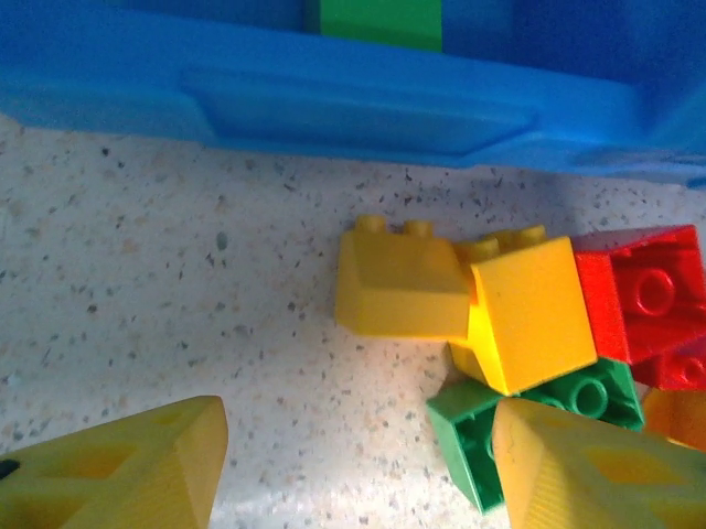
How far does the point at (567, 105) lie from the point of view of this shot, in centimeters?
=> 9.3 centimeters.
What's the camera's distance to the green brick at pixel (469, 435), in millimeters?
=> 129 millimeters.
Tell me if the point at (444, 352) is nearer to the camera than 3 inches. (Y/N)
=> N.
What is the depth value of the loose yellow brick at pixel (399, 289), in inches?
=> 4.4 inches.
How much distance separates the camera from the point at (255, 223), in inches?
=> 5.3 inches.
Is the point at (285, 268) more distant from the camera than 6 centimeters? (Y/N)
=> Y.
